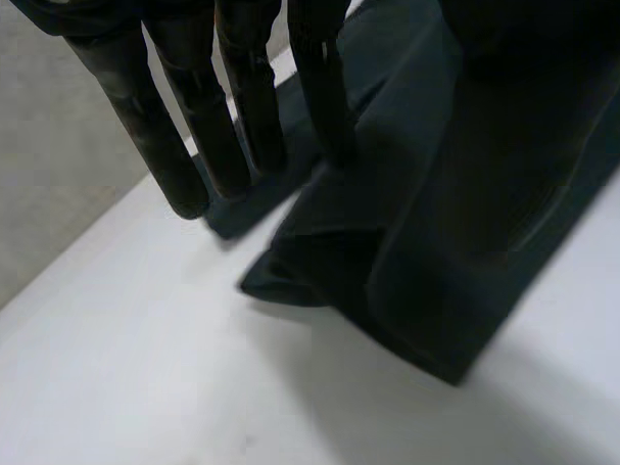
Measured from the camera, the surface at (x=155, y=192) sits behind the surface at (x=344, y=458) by 42.4 cm.
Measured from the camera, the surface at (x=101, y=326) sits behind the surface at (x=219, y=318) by 9.4 cm.
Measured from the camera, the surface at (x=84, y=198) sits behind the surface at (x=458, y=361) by 49.0 cm.
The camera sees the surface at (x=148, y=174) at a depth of 69.8 cm.
